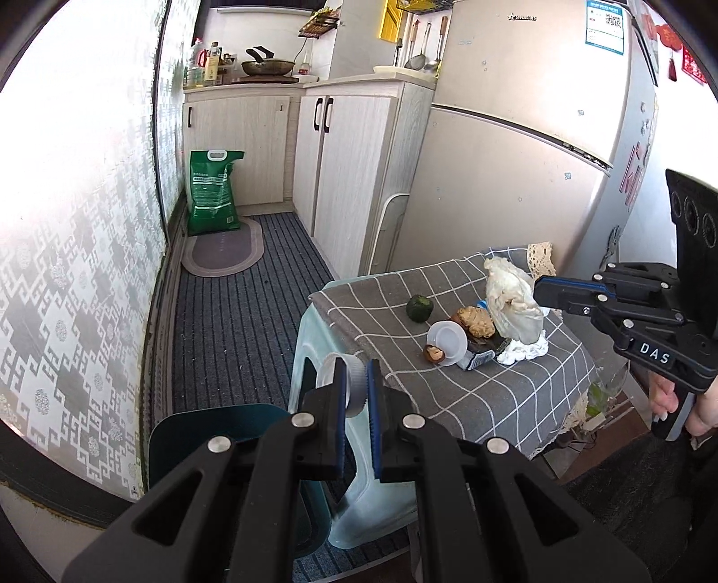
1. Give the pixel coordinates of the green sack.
column 210, row 192
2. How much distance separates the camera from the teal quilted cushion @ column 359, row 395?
not visible
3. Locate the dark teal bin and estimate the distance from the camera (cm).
column 192, row 432, 31.8 centimetres
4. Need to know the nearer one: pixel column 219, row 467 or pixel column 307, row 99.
pixel column 219, row 467
